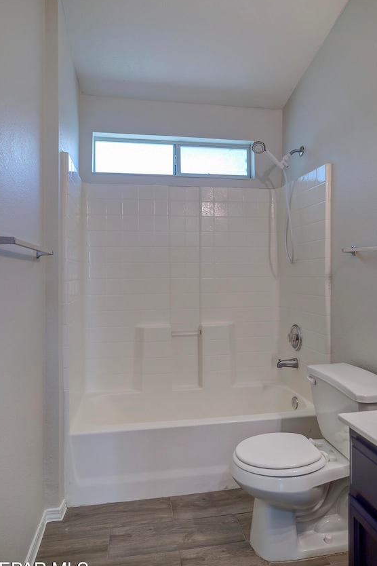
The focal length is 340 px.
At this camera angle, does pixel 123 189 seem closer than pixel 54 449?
No

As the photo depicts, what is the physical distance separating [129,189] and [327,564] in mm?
2418

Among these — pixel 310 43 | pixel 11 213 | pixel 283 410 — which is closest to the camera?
pixel 11 213

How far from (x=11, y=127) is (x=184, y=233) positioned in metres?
1.54

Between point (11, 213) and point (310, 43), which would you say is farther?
point (310, 43)

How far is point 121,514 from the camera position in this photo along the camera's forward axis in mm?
1829

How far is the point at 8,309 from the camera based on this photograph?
4.04 feet

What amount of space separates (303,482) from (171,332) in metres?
1.42

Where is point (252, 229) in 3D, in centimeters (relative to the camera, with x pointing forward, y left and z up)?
(272, -52, 43)

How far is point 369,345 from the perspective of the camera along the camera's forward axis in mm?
1679

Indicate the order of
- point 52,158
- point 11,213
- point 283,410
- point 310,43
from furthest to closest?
point 283,410, point 310,43, point 52,158, point 11,213

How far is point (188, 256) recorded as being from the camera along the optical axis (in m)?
2.64

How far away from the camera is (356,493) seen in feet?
3.42

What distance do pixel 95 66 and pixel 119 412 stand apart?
2.35 metres

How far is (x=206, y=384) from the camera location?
2.62 metres

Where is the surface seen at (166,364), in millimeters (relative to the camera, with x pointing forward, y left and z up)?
(2571, 161, -601)

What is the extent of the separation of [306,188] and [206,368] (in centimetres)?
149

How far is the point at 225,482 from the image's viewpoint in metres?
2.00

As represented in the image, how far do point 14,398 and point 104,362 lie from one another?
127cm

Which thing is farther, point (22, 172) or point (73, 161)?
point (73, 161)

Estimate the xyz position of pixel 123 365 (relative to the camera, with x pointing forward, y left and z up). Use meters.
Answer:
(2.57, 0.48, -0.61)

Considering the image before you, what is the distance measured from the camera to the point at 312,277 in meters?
2.19

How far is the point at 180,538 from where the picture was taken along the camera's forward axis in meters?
1.64
